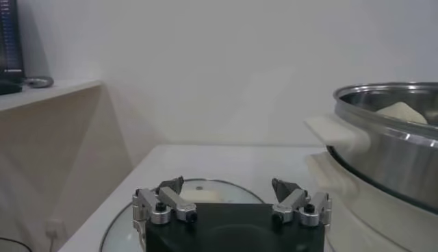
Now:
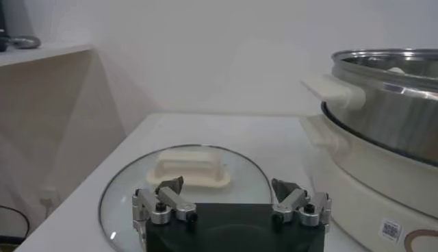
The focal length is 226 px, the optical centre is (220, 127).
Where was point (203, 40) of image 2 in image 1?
[208, 73]
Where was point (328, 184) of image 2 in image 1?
[338, 226]
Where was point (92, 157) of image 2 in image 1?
[99, 188]
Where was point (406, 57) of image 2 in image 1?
[411, 91]
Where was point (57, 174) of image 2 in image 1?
[64, 206]
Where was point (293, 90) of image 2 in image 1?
[298, 119]
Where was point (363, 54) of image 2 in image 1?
[366, 88]
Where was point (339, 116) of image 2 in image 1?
[344, 156]
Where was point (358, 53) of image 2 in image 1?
[360, 88]
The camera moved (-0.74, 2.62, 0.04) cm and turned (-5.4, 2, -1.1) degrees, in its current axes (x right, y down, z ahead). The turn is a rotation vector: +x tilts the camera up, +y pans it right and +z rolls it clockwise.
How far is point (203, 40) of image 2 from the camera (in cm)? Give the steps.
In image 1: (208, 73)
Lens distortion: small
Corrected for the turn = (208, 73) rotated by (5.4, -2, 1.1) degrees = (201, 49)
Shift in y = 49 - 40 = 9 px, too small to triangulate
Depth by eye: about 61.2 cm
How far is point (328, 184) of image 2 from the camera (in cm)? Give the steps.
In image 1: (338, 226)
Lens distortion: small
Corrected for the turn = (338, 226) rotated by (5.4, -2, 1.1) degrees = (323, 202)
Shift in y = 202 - 184 = 18 px
Pixels from centre = 202 - 127 = 75 px
Depth = (focal length * move down - pixels from centre * move ahead) / shift = (226 * 2.62 - 75 * 0.04) / 18 = (592.12 - 3) / 18 = 589.12 / 18 = 32.7 cm
